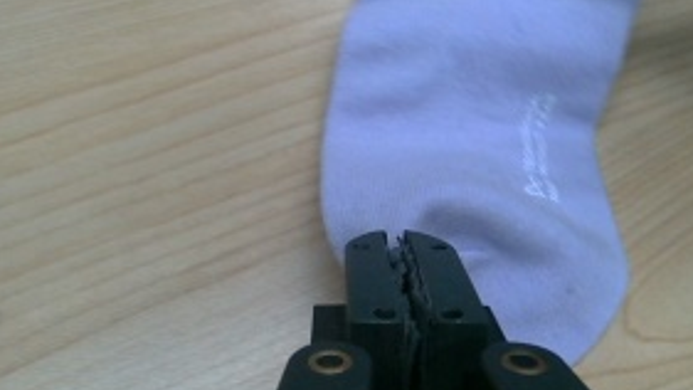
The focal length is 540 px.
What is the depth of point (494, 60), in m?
0.163
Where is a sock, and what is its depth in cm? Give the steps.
Position in the image: (484, 43)
Opposite edges: (323, 143), (594, 156)
Span in the image = √((594 - 323)² + (156 - 143)²) = 271 px
Physical span ≈ 8.2 cm
Distance = focal length · physical span / span in the image = 540 · 8.2 / 271 = 16.3 cm
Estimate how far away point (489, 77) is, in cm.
16.2
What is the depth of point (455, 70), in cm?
16.2
